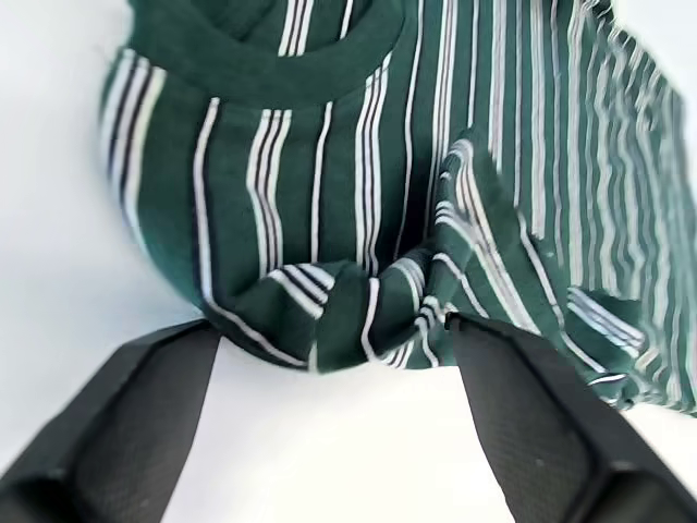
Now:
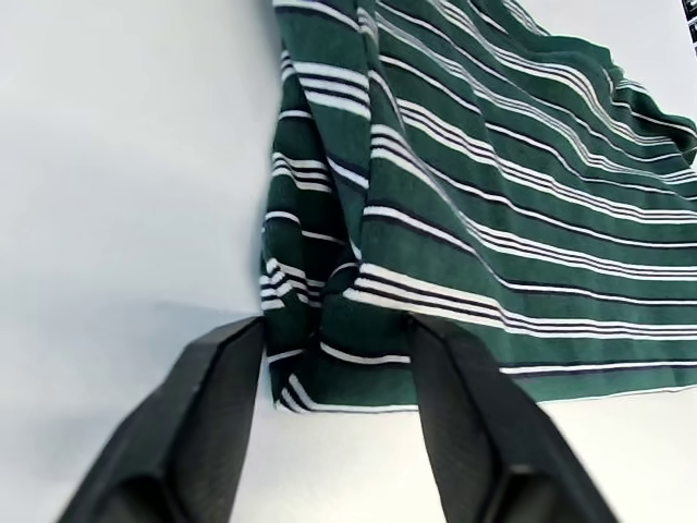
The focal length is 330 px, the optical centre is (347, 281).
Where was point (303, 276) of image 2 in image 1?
moved
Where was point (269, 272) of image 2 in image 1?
moved
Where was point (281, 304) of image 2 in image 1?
moved
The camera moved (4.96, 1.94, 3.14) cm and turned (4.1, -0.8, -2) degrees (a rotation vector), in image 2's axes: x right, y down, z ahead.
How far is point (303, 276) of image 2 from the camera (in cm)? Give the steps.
Same point in image 1: it moved, so can't triangulate
Estimated depth ≈ 10.8 cm
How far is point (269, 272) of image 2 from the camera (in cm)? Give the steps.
Same point in image 1: it moved, so can't triangulate
Estimated depth ≈ 10.4 cm
